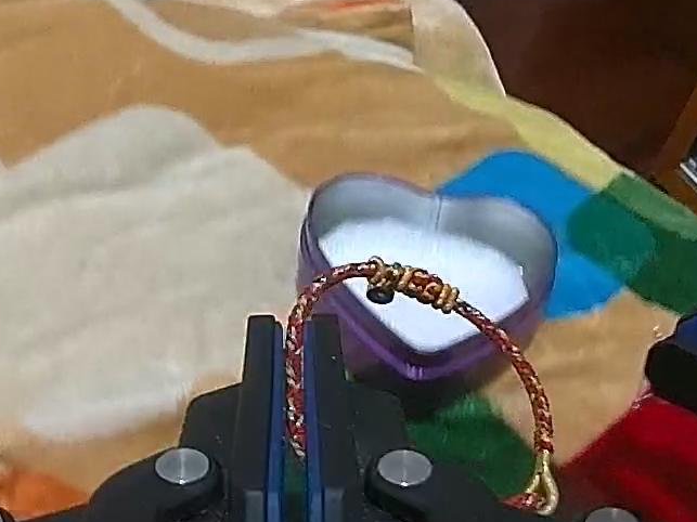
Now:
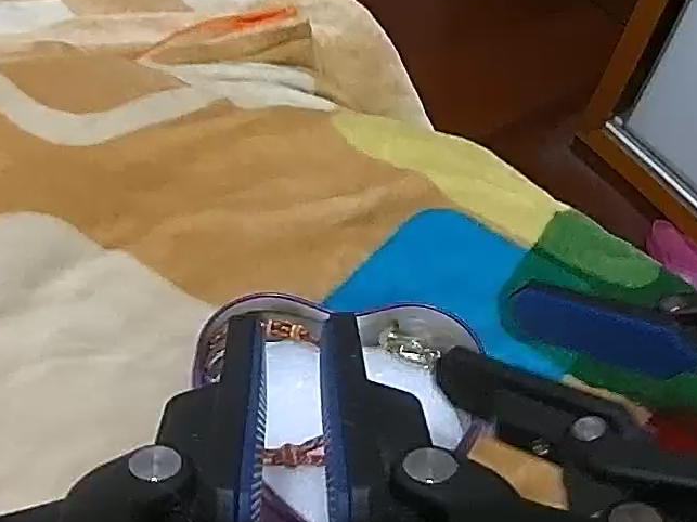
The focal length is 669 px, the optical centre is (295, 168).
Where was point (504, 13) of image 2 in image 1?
[590, 56]
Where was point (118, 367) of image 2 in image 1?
[231, 232]
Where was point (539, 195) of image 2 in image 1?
[606, 159]
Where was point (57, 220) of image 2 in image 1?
[187, 117]
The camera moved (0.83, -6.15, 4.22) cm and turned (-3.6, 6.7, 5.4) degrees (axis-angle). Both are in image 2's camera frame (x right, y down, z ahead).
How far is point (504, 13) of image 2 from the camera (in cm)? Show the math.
In image 1: (590, 56)
Lens distortion: too large to triangulate
Estimated depth ≈ 166.8 cm
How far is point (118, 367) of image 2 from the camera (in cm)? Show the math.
In image 1: (231, 232)
Lens distortion: too large to triangulate
Estimated depth ≈ 23.9 cm
